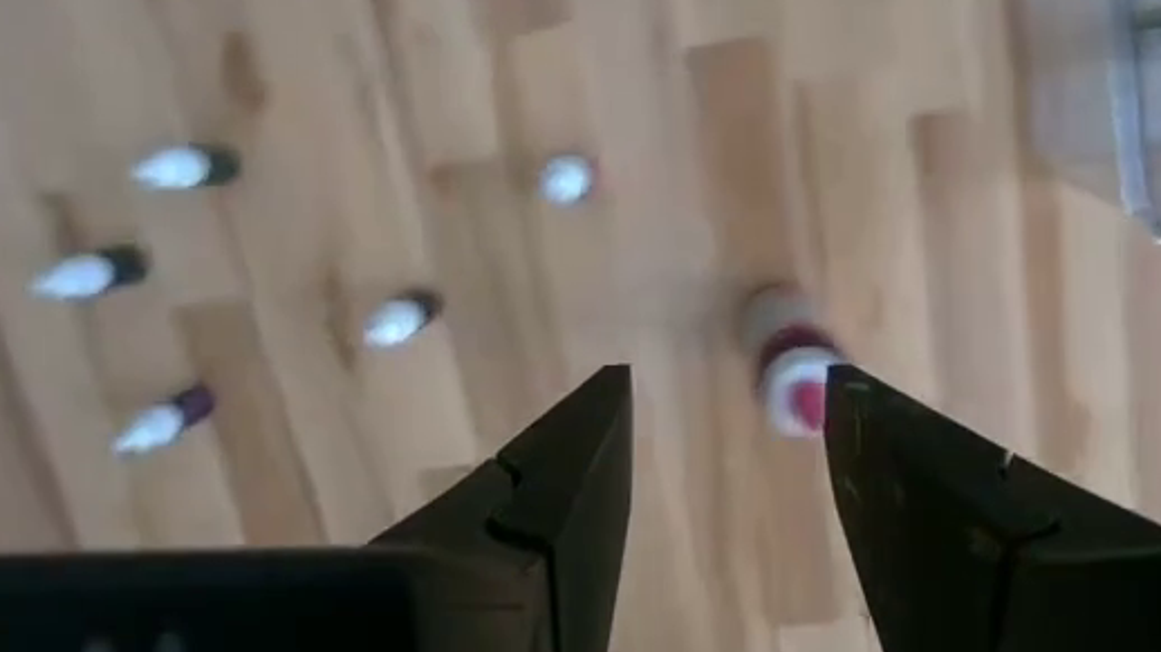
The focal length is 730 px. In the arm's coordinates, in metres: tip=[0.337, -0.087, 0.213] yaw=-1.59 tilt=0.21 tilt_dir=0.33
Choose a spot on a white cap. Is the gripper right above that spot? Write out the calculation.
White cap: at (79, 278)
Going straight down, the gripper lands at: (718, 230)
Error right in the picture: about -0.274 m
Error up in the picture: about -0.021 m
Picture right, in the arm's axes = (cos(yaw), sin(yaw)) = (cos(-1.59), sin(-1.59)) = (-0.019, -1.000)
Picture up, in the arm's axes = (-sin(yaw), cos(yaw)) = (1.000, -0.019)
Move = error right * picture right + error up * picture up = -0.274 * (-0.019, -1.000) + (-0.021) * (1.000, -0.019) = (-0.016, 0.274) m
New position = tip + move = (0.337, -0.087) + (-0.016, 0.274) = (0.321, 0.187) m
Distance to move = sqrt((-0.016)^2 + 0.274^2) = 0.274 m
Lined up (within 0.02 m)? 0.274 >= 0.02, so no
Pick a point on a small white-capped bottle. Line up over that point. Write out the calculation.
Small white-capped bottle: at (189, 166)
Going straight down, the gripper lands at: (718, 230)
Error right in the picture: about -0.221 m
Error up in the picture: about 0.027 m
Picture right, in the arm's axes = (cos(yaw), sin(yaw)) = (cos(-1.59), sin(-1.59)) = (-0.019, -1.000)
Picture up, in the arm's axes = (-sin(yaw), cos(yaw)) = (1.000, -0.019)
Move = error right * picture right + error up * picture up = -0.221 * (-0.019, -1.000) + 0.027 * (1.000, -0.019) = (0.031, 0.220) m
New position = tip + move = (0.337, -0.087) + (0.031, 0.220) = (0.368, 0.133) m
Distance to move = sqrt(0.031^2 + 0.220^2) = 0.222 m
Lined up before moving (within 0.02 m)? 0.222 >= 0.02, so no
